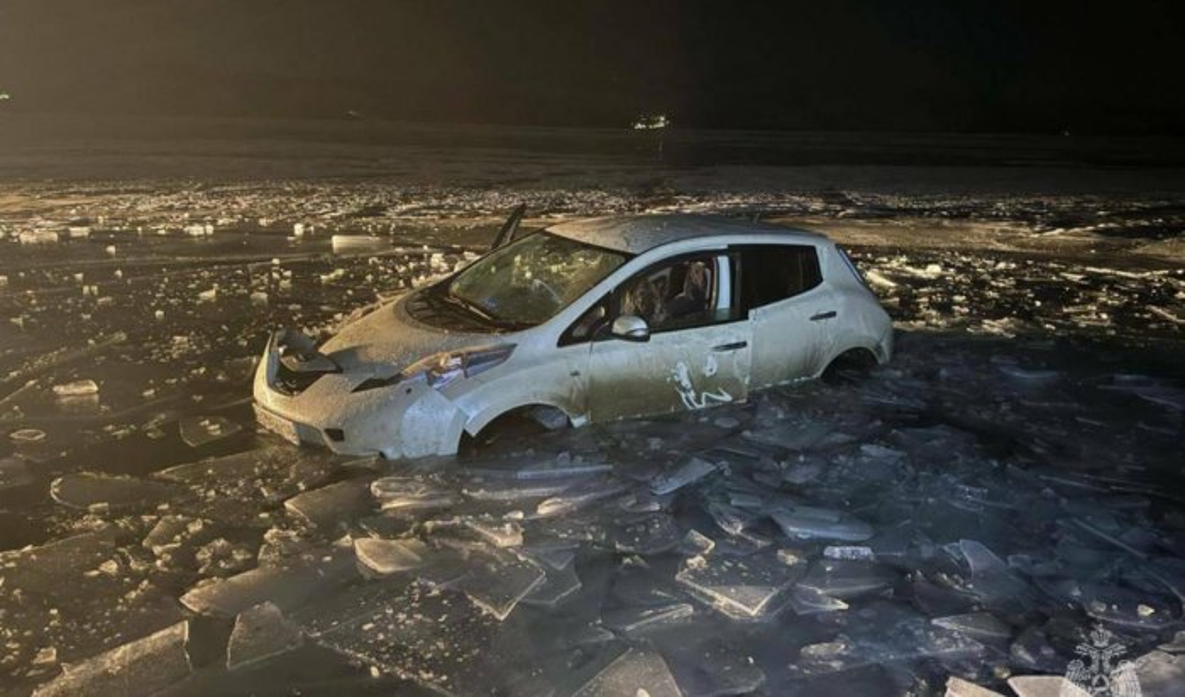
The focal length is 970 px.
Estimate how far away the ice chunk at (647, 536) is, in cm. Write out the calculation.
Edge pixels: (614, 548), (679, 525)
Real size ≈ 38.4 cm
Size in pixels = √((679 − 614)² + (548 − 525)²) = 69 px
Depth = focal length × real size / size in pixels = 970 × 38.4 / 69 = 539.8 cm
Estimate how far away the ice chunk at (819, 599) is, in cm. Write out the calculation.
Edge pixels: (791, 604), (848, 604)
Real size ≈ 27.6 cm
Size in pixels = 848 − 791 = 57 px
Depth = focal length × real size / size in pixels = 970 × 27.6 / 57 = 469.7 cm
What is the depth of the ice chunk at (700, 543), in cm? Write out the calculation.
Edge pixels: (684, 534), (713, 551)
Real size ≈ 18.2 cm
Size in pixels = √((713 − 684)² + (551 − 534)²) = 34 px
Depth = focal length × real size / size in pixels = 970 × 18.2 / 34 = 519.2 cm
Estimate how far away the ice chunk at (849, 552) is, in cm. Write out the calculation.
Edge pixels: (822, 553), (874, 553)
Real size ≈ 28.1 cm
Size in pixels = 874 − 822 = 52 px
Depth = focal length × real size / size in pixels = 970 × 28.1 / 52 = 524.2 cm
